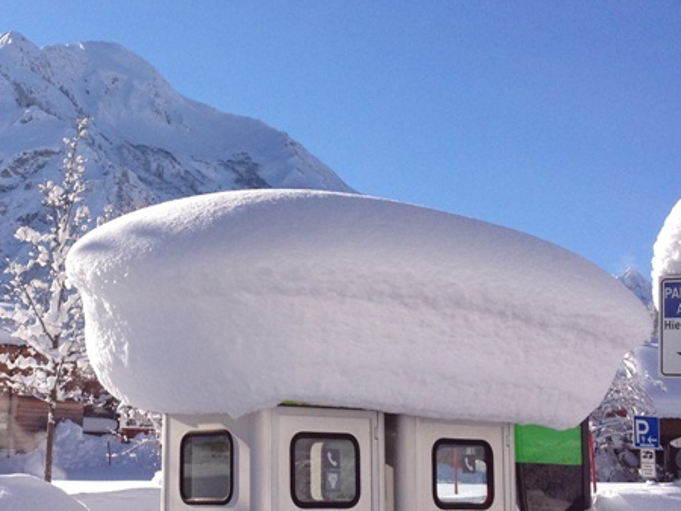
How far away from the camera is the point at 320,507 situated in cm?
729

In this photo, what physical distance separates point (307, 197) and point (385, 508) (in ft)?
7.14

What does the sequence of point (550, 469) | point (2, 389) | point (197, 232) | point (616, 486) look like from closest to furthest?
point (197, 232) → point (550, 469) → point (616, 486) → point (2, 389)

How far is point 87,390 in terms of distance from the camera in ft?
122

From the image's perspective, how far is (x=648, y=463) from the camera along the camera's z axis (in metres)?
34.9

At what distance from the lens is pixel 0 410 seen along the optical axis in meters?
34.6

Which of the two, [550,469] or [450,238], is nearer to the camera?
[450,238]

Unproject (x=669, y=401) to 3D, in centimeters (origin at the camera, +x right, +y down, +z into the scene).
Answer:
(1284, 574, 4756)

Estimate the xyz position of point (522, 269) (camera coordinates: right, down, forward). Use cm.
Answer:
(116, 9, 764)

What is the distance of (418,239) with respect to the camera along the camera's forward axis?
23.6ft

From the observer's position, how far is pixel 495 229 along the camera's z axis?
7822 mm

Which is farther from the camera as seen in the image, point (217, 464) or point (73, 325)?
point (73, 325)

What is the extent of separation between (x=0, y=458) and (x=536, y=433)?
25.1 m

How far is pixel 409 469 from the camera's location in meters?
7.84

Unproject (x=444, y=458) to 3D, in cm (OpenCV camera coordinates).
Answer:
(69, 139, 806)

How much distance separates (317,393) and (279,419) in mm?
356

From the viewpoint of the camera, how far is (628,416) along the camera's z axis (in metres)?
37.9

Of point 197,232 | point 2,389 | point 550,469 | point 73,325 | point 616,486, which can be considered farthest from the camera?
point 2,389

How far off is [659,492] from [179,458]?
19.4 meters

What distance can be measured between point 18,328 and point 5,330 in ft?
28.3

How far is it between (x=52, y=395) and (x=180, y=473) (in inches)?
598

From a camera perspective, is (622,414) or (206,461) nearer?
(206,461)

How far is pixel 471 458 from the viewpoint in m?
8.21
